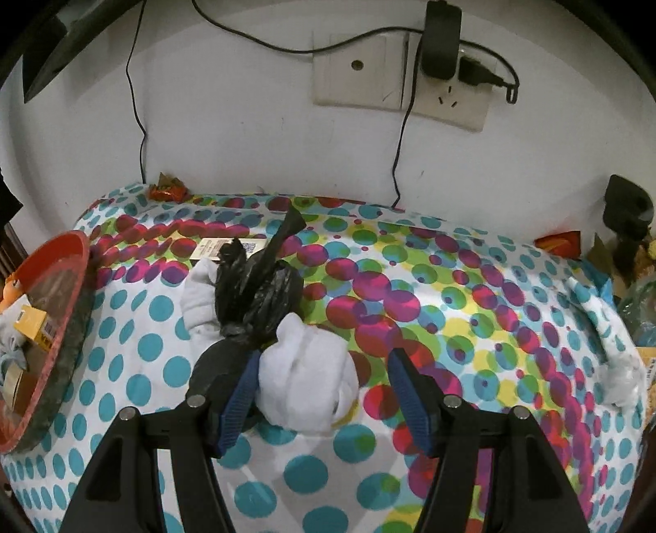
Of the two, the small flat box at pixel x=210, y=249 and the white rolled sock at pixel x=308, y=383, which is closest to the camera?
white rolled sock

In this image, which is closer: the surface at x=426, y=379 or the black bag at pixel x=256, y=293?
surface at x=426, y=379

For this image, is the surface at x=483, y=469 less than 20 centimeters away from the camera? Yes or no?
yes

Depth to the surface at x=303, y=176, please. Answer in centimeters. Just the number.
27.3

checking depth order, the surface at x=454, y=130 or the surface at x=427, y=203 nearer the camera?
surface at x=454, y=130

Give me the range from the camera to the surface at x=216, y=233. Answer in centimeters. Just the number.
24.8

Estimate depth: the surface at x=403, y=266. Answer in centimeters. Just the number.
21.6

